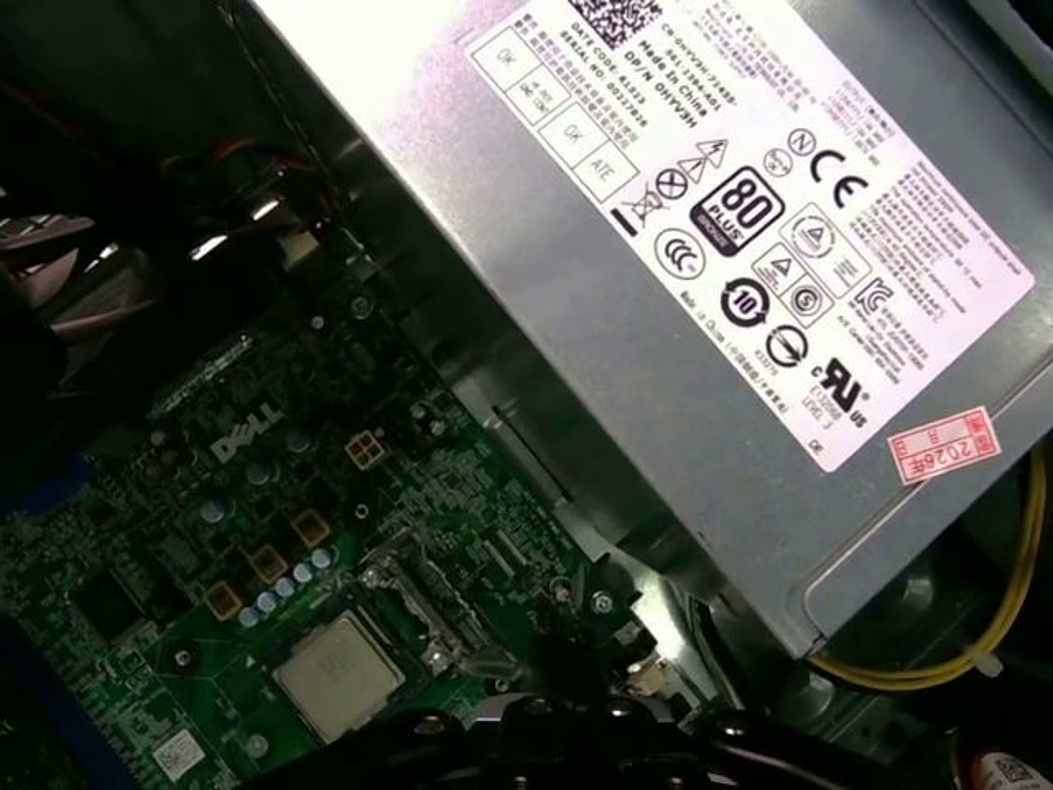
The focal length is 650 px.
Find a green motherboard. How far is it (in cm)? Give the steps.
Pixel: (313, 555)
Opposite edges: (101, 729), (472, 419)
Span in pixels = sqrt((472 - 101)^2 + (729 - 419)^2) = 483 px
Real span: about 15.9 cm
Depth = focal length * real span / span in pixels = 650 * 15.9 / 483 = 21.4 cm
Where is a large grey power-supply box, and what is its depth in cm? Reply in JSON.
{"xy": [759, 221], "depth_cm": 9.1}
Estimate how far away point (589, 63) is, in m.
0.092
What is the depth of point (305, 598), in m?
0.218
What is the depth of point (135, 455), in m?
0.221
